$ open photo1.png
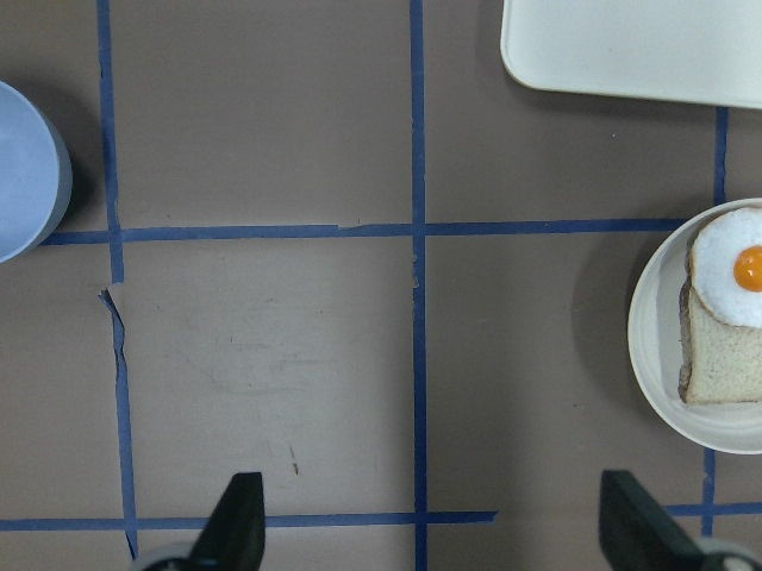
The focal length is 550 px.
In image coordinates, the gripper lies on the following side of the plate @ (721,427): left.
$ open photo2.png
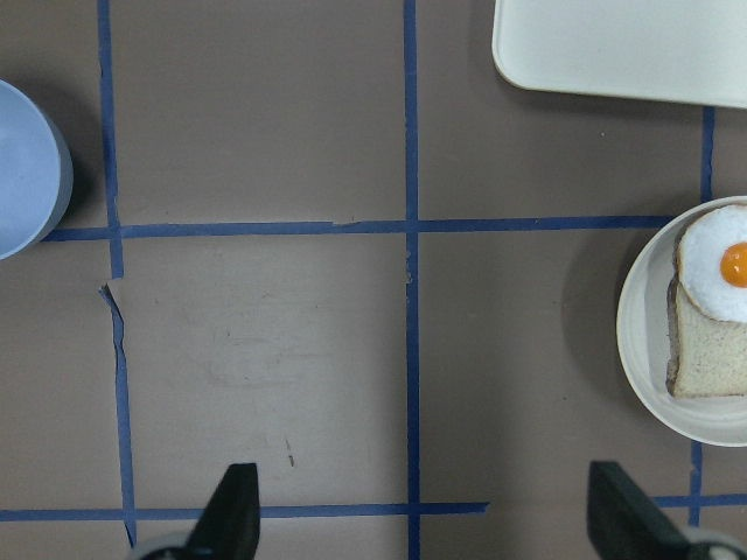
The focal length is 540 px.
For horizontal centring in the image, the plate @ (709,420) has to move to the left.
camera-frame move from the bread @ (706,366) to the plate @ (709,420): 0.011 m right, 0.047 m down and 0.014 m forward
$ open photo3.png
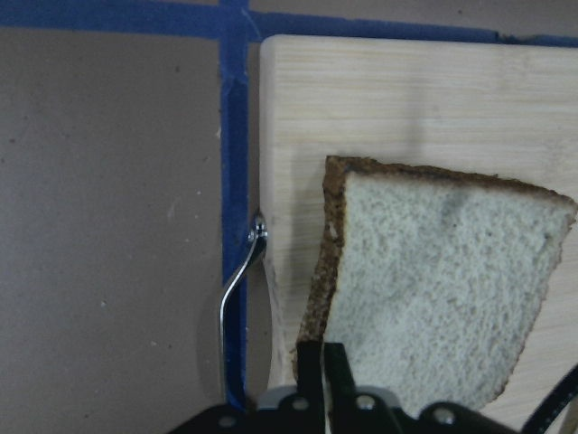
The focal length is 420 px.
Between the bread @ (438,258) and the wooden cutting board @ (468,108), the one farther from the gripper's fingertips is the wooden cutting board.
